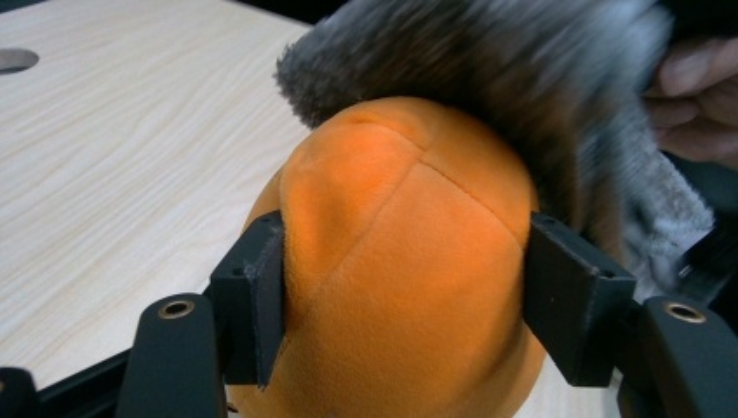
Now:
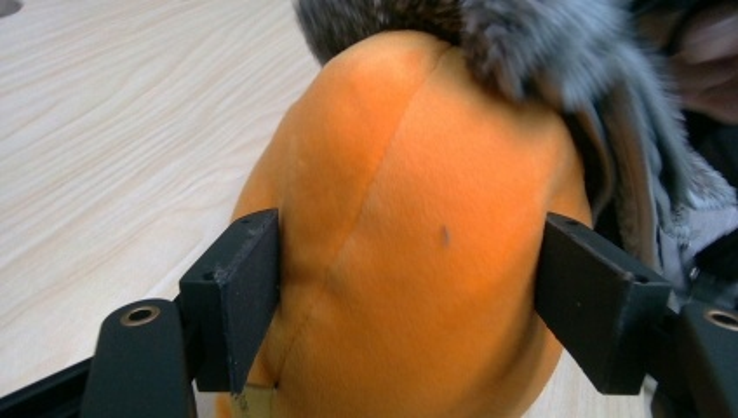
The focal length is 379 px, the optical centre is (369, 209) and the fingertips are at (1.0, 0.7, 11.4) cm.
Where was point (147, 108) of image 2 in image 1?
[158, 150]
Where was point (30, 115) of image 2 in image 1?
[56, 163]
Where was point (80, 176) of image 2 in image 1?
[105, 217]
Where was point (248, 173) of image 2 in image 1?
[250, 207]
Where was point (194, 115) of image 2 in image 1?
[200, 155]
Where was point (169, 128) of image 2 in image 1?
[179, 168]
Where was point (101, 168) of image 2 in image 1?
[122, 208]
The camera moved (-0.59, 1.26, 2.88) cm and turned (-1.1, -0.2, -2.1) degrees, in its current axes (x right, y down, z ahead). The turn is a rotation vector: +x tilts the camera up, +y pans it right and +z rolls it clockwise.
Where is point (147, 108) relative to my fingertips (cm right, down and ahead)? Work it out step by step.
Same point in image 1: (158, 150)
Lens distortion: small
With the camera's turn undone = (158, 150) rotated by (1.1, 0.2, 2.1) degrees = (161, 135)
Parallax in y = 135 − 108 = 27 px
Pixels from centre = 135 − 209 = -74 px
Depth = (focal length × move down − pixels from centre × move ahead) / parallax = (379 × 1.26 − (-74) × 2.88) / 27 = (477.54 − (-213.12)) / 27 = 690.66 / 27 = 25.6 cm
Right of the camera = (x − centre x) × depth / focal length = (147 − 369) × 25.6 / 379 = -15.0 cm
Down from the camera = (y − centre y) × depth / focal length = (108 − 209) × 25.6 / 379 = -6.8 cm
Offset = (right, down, depth) − fingertips = (-15.0, -6.8, 25.6) − (1.0, 0.7, 11.4) = (-16.0, -7.5, 14.2) cm
Is that point where the fingertips would close? no
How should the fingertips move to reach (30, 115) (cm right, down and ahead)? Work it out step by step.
Same point in image 1: (56, 163)
Lens distortion: small
With the camera's turn undone = (56, 163) rotated by (1.1, 0.2, 2.1) degrees = (59, 144)
Parallax in x = 59 − 30 = 29 px
Pixels from centre = 59 − 369 = -310 px
Depth = (focal length × move right − pixels from centre × move ahead) / parallax = (379 × (-0.59) − (-310) × 2.88) / 29 = (-223.61 − (-892.8)) / 29 = 669.19 / 29 = 23.1 cm
Right of the camera ≈ -20.9 cm
Down from the camera ≈ -5.8 cm
Offset = (right, down, depth) − fingertips = (-20.9, -5.8, 23.1) − (1.0, 0.7, 11.4) = (-21.9, -6.5, 11.7) cm
Is that point where the fingertips would close? no
